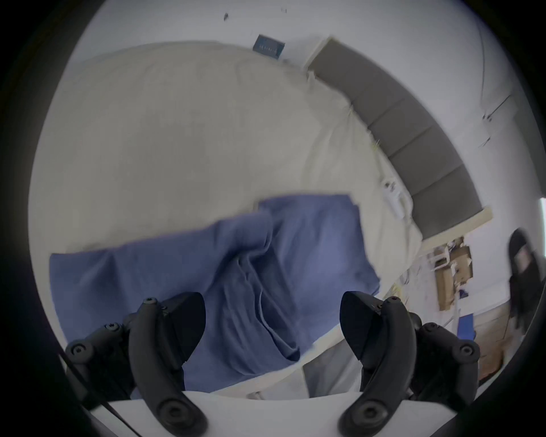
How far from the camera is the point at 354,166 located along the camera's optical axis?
360 millimetres

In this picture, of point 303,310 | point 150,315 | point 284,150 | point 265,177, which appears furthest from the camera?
point 284,150

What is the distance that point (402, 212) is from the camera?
0.395 metres

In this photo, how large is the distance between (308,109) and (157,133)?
0.376 metres

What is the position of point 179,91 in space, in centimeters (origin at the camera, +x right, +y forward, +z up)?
(-17.0, 19.7, 23.2)

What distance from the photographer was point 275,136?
26.1 centimetres

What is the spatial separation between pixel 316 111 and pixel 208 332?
535mm

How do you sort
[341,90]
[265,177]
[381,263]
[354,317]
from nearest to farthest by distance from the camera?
[354,317] < [265,177] < [381,263] < [341,90]

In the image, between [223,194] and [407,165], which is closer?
[223,194]

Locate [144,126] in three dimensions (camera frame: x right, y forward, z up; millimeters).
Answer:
(-178, 149, 127)

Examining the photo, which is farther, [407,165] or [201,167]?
[407,165]

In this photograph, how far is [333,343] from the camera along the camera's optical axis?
0.577ft

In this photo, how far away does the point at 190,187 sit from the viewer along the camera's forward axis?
162mm

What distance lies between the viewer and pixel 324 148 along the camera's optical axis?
31.9 centimetres

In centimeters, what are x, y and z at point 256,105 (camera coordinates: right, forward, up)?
(-3.6, 27.2, 22.7)

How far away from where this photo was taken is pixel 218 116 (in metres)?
0.215

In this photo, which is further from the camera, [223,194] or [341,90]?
[341,90]

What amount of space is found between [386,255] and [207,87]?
0.523 meters

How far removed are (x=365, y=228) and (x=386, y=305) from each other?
26.7 cm

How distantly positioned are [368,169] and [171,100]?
1.648 ft

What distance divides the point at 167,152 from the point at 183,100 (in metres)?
0.124

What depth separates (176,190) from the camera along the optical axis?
15.3 centimetres

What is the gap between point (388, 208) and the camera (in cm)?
39.2
